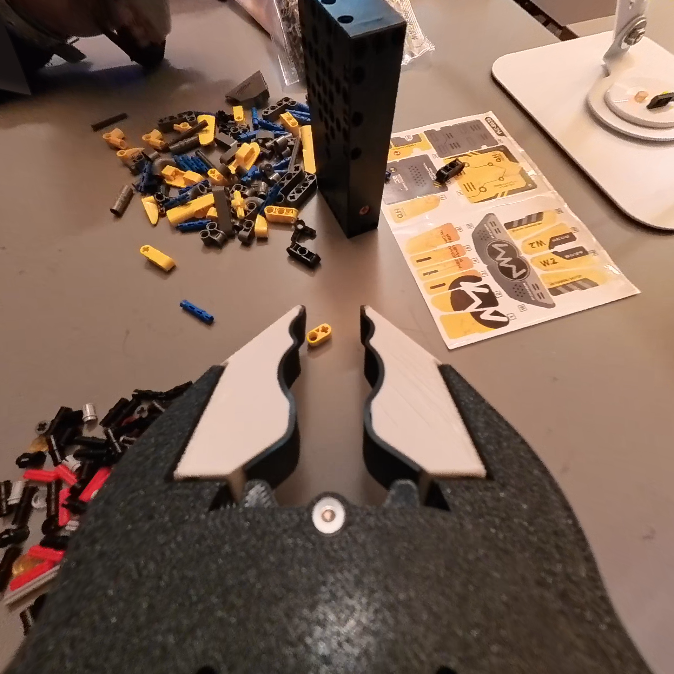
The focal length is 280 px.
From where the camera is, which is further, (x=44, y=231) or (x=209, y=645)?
(x=44, y=231)

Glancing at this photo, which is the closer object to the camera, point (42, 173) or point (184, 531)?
point (184, 531)

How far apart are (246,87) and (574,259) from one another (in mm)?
299

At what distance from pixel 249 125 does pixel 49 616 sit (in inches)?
11.73

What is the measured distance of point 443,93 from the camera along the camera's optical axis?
259mm

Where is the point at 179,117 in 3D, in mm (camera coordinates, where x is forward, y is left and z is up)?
(244, 136, 190)

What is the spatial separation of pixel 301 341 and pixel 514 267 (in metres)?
0.153

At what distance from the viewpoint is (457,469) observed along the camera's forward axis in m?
0.064

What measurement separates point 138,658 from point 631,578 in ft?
0.618

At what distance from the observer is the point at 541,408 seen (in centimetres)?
15.2

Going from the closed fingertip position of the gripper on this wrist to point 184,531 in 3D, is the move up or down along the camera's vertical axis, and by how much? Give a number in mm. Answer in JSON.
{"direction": "down", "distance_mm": 49}

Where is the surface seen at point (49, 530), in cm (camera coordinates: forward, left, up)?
(13.2, 13.4, -9.1)

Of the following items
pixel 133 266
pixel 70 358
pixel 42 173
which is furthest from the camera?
pixel 42 173

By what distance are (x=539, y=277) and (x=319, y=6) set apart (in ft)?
0.596

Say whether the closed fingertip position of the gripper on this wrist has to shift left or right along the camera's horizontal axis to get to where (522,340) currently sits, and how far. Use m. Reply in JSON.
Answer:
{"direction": "right", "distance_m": 0.110}

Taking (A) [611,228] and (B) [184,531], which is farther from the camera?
(A) [611,228]

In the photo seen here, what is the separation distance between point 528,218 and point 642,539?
0.629 feet

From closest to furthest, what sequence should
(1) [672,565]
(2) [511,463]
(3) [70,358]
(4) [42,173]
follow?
(2) [511,463] < (1) [672,565] < (3) [70,358] < (4) [42,173]

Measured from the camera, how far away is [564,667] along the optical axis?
37 millimetres

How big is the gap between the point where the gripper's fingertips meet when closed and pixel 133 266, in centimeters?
14.9

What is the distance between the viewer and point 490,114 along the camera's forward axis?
24.7cm

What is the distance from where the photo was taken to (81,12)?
0.230 m

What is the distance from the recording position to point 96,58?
0.294 metres

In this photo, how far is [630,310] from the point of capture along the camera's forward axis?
173mm

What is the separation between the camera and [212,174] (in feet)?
0.703

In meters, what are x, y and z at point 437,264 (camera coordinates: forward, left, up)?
(0.189, -0.068, 0.048)

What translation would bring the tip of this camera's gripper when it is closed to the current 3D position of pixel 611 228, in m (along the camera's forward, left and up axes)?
(0.044, -0.191, 0.061)
